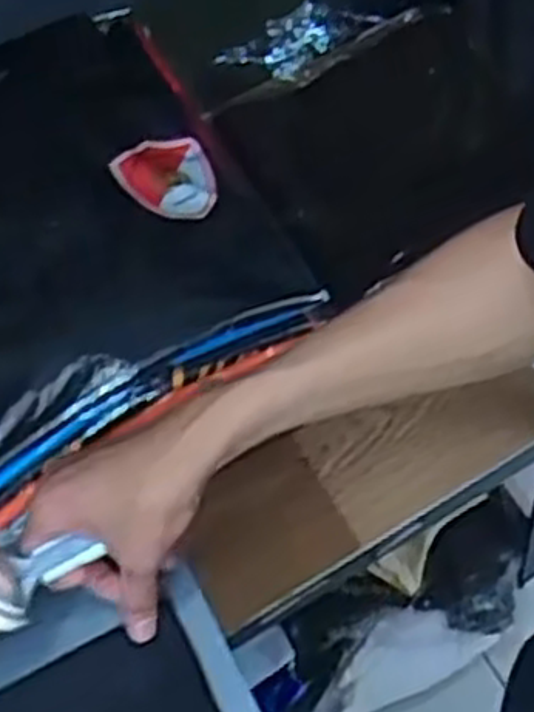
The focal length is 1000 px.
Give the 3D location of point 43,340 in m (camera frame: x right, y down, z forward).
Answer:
(-0.147, -0.012, 0.674)

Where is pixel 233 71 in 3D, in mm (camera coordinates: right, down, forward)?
(-33, -279, 959)

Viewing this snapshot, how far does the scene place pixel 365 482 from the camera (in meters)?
1.14

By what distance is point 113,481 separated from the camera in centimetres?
59.5

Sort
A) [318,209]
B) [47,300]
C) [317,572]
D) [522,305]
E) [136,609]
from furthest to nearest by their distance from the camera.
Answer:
[317,572] > [318,209] > [47,300] > [136,609] > [522,305]

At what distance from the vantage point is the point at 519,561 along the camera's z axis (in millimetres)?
1525

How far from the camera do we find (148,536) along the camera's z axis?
0.58m

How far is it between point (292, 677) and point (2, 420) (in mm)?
867

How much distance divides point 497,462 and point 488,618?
0.38 m

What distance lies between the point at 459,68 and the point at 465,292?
417mm

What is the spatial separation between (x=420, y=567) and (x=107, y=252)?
914 millimetres

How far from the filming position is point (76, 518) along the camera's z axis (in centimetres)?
60.0

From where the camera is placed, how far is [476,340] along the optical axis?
1.792 ft

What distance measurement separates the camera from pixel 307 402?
0.57 meters

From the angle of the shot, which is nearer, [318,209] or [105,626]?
[105,626]

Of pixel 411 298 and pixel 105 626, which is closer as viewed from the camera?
pixel 411 298

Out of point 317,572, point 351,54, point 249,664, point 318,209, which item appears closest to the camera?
point 318,209

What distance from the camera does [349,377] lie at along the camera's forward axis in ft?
1.84

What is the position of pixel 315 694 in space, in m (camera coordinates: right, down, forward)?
(0.065, 0.432, 1.437)

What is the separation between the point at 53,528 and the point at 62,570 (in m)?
0.02

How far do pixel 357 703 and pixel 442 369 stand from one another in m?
1.01

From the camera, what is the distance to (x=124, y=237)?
718mm

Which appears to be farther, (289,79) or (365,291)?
(289,79)
